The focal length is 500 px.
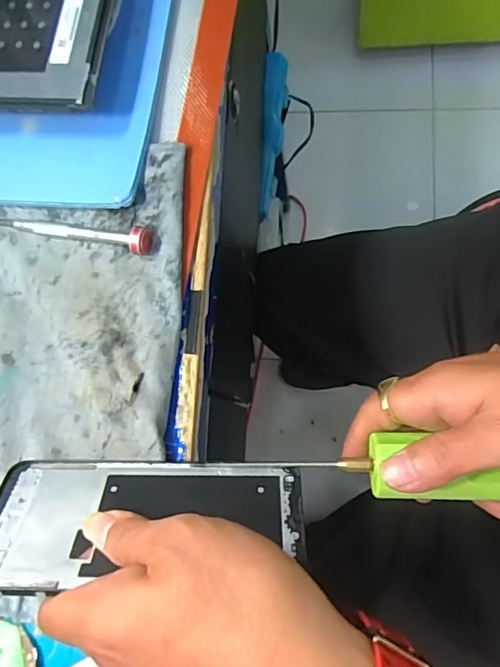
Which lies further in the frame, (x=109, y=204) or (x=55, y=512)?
(x=109, y=204)

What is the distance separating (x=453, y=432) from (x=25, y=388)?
0.242 meters

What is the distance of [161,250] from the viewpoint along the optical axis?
310mm

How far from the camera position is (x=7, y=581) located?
0.767 feet

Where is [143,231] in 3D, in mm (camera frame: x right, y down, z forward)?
(-64, -61, 299)

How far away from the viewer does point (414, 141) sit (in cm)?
131.9

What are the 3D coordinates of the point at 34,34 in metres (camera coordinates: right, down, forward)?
(-0.137, -0.189, 0.310)

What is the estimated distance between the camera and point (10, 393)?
0.304m

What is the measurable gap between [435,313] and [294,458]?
0.613m

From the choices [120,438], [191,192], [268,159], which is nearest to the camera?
[120,438]

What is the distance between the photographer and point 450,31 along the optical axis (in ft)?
3.572

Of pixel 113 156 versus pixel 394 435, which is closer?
pixel 394 435

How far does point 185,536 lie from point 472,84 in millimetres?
1281

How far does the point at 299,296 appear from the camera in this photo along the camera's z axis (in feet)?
1.814

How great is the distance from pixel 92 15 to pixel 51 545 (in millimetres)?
310

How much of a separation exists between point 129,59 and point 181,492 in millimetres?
277

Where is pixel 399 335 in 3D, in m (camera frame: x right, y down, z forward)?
(0.157, 0.001, 0.530)

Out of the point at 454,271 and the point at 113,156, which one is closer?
the point at 113,156

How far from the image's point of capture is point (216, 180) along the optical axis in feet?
1.139

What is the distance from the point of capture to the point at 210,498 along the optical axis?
0.884 feet

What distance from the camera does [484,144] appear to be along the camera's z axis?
3.982 feet

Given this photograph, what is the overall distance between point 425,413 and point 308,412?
32.16 inches

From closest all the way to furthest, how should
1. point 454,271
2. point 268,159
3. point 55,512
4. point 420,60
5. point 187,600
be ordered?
point 187,600, point 55,512, point 454,271, point 268,159, point 420,60
